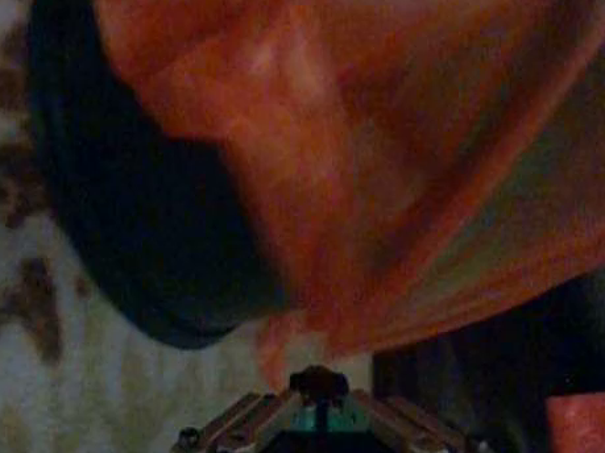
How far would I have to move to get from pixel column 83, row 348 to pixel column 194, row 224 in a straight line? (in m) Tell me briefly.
Close to 0.079 m.
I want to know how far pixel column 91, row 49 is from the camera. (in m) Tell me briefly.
Maybe 0.222 m.
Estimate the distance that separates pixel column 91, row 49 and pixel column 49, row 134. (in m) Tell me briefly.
About 0.041 m apart.
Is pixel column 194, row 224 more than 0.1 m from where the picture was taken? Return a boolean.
true
